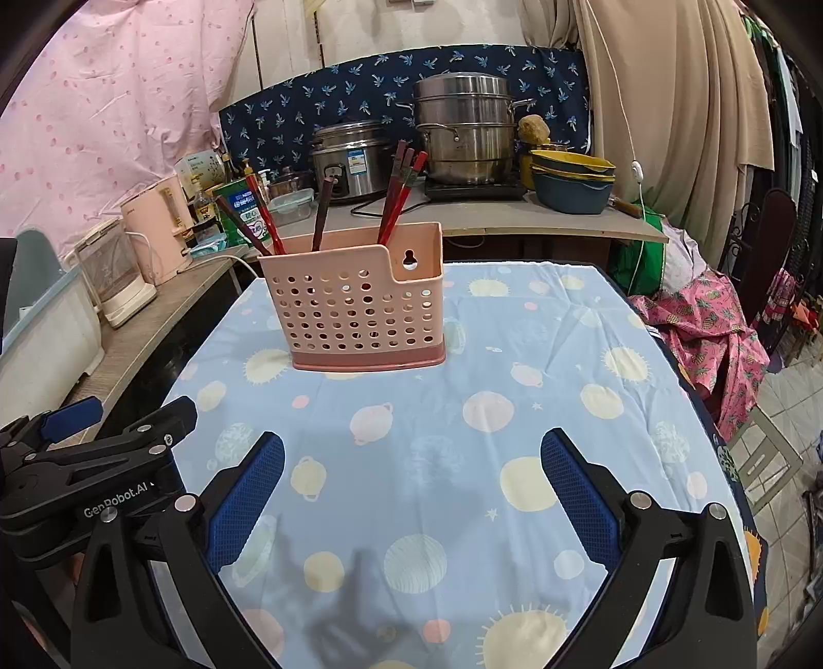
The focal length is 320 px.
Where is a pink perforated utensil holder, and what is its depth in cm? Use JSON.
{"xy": [358, 305], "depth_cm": 31.0}
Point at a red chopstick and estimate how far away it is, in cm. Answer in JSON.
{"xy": [392, 222], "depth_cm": 29.8}
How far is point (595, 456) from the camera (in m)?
0.24
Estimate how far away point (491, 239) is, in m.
0.71
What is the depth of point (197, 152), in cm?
86.4
